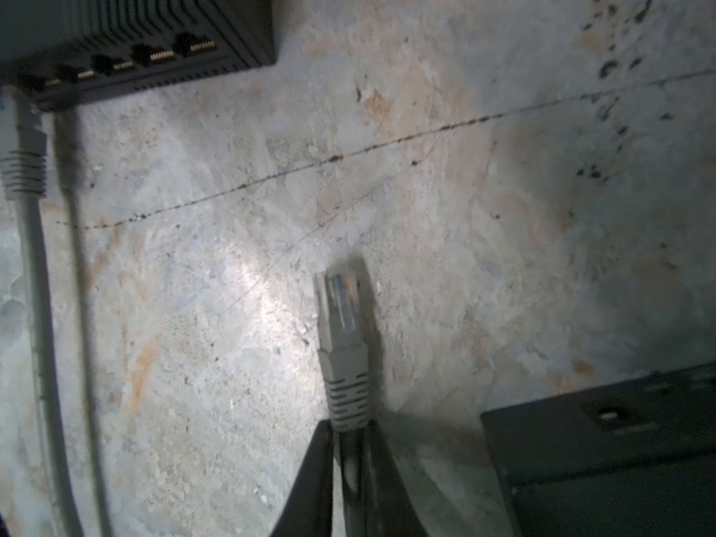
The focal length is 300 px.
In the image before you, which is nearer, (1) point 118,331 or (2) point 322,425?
(2) point 322,425

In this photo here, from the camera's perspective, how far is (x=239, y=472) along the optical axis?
4.17 inches

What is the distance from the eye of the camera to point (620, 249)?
3.34 inches

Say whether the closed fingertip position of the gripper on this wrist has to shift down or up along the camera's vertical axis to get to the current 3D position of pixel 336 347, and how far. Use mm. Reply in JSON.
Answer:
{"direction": "up", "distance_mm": 28}

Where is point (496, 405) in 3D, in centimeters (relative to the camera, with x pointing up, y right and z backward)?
(-3.8, 4.1, -9.1)

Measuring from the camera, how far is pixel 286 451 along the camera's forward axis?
103 mm

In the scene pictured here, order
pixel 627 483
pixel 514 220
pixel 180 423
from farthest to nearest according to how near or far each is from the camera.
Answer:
pixel 180 423
pixel 514 220
pixel 627 483

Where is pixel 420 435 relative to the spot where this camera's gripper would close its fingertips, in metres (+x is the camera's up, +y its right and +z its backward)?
(0.001, 0.024, 0.000)

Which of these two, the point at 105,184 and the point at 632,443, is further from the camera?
the point at 105,184

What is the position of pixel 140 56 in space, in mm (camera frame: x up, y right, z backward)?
(61, -67, -89)

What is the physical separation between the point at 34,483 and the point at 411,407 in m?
0.160

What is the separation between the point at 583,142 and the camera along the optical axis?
0.279ft

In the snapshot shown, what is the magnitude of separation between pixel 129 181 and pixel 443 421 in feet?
0.438

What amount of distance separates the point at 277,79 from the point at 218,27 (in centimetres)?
2.1

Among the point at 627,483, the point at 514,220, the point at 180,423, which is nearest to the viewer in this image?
the point at 627,483

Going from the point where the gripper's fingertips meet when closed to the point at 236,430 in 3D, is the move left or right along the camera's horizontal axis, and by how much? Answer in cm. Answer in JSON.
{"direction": "left", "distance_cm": 3.8}

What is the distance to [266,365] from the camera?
10.3 cm

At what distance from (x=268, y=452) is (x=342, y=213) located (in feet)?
0.263

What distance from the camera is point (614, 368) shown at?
0.086 meters

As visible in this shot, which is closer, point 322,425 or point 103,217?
point 322,425

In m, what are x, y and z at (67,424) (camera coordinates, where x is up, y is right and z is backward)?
(-0.059, -0.117, -0.118)

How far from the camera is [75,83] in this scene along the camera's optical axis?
97 mm

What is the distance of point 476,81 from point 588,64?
1.12 inches

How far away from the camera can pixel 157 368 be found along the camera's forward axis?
0.360ft

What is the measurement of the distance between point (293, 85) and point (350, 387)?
90mm

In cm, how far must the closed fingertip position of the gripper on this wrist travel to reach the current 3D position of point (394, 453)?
1.7

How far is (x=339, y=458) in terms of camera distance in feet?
0.250
